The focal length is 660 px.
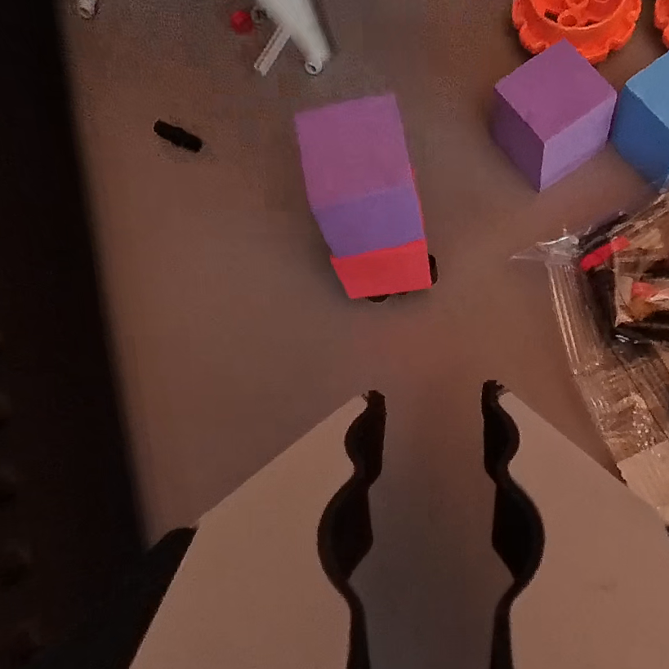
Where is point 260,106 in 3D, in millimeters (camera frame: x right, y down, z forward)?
(-22, -73, 251)

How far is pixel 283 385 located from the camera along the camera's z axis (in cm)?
20.9

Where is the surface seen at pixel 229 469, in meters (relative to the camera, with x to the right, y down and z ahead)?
(-0.030, 0.043, 0.202)

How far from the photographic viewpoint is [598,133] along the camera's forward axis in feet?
0.669

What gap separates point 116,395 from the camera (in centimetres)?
22.0

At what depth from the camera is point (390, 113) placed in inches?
6.60

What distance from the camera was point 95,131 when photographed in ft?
0.861

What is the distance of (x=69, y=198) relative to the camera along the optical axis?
0.795 feet

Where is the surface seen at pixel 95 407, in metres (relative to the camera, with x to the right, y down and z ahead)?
(-0.069, 0.025, 0.208)

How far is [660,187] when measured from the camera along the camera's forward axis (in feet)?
0.663

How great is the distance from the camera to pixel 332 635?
0.236ft

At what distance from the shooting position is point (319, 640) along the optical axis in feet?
0.235
